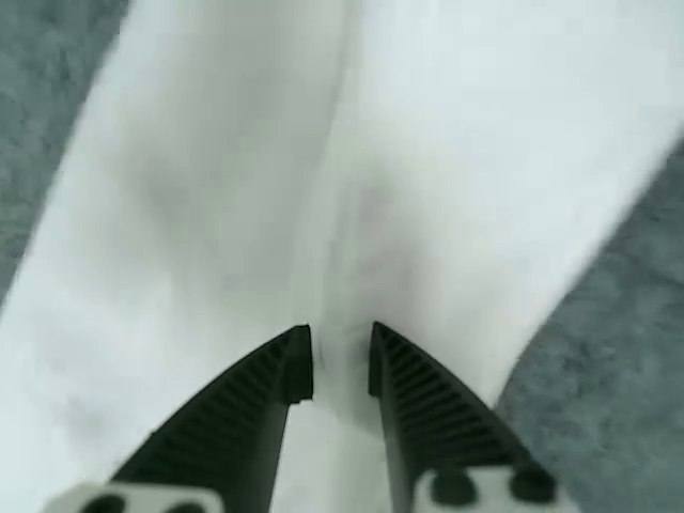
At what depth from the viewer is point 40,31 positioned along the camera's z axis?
14.8 cm

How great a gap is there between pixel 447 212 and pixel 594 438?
8.1cm

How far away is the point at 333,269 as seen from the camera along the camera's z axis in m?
0.139

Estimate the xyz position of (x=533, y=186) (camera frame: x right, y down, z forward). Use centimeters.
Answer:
(5.4, -2.0, 13.4)

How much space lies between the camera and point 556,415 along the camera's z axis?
0.144 m

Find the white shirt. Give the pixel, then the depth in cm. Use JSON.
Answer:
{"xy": [214, 161], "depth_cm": 14.5}

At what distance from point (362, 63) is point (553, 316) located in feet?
0.296

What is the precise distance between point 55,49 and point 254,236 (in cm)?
8.4

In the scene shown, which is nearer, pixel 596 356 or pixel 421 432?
pixel 421 432

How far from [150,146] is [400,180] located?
0.076 metres

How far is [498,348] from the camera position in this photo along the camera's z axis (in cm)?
14.1

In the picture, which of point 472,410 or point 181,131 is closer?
point 472,410

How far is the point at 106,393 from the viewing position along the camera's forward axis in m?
0.161

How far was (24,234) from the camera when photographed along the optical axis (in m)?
0.157

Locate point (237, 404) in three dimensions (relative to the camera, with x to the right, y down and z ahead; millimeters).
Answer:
(-21, 30, 100)

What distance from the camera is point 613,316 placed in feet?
0.451

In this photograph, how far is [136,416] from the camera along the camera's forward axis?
161 mm
